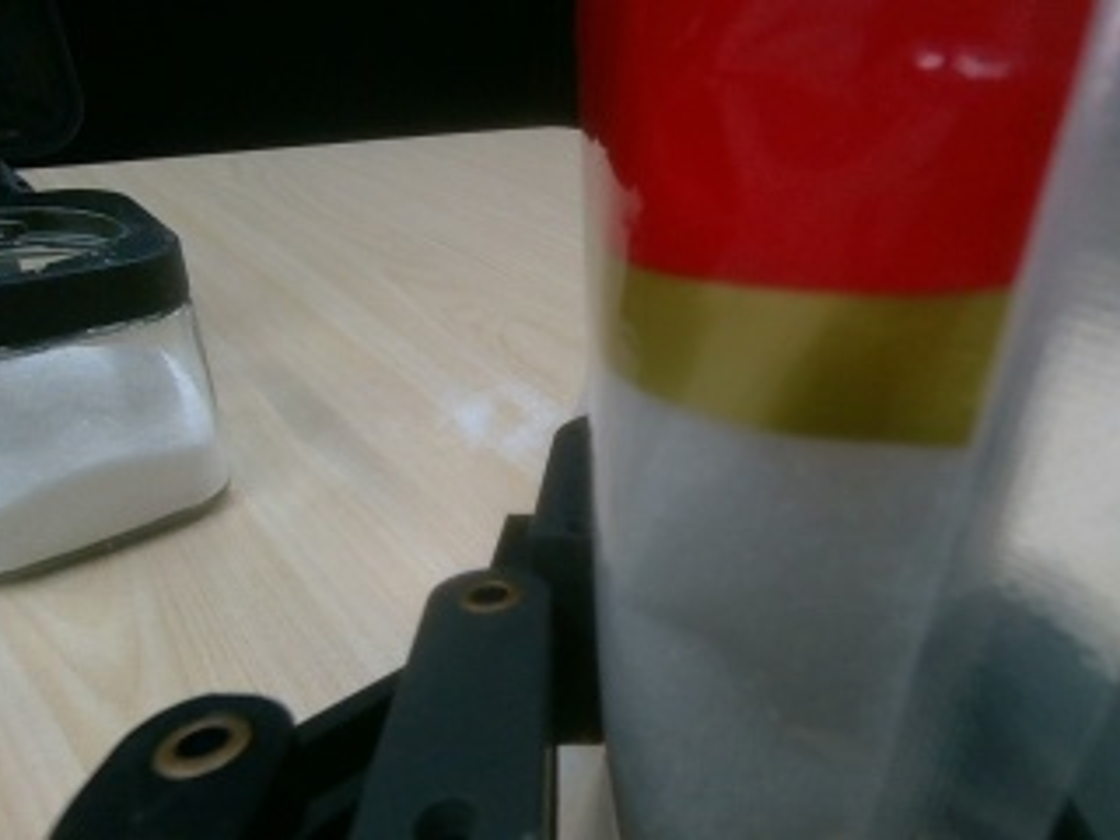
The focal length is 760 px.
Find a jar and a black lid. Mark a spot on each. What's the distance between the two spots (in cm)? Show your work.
Jar: at (54, 400), depth ≈ 19.2 cm
Black lid: at (29, 271), depth ≈ 17.8 cm
Difference across the image ≈ 3.1 cm
Depth difference = 19.2 - 17.8 = 1.4 cm
Distance = √(difference across the image² + depth difference²) = √(3.1² + 1.4²) = 3.4 cm
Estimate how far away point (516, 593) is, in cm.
7.5
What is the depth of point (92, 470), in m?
0.202
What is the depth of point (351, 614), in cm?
20.5
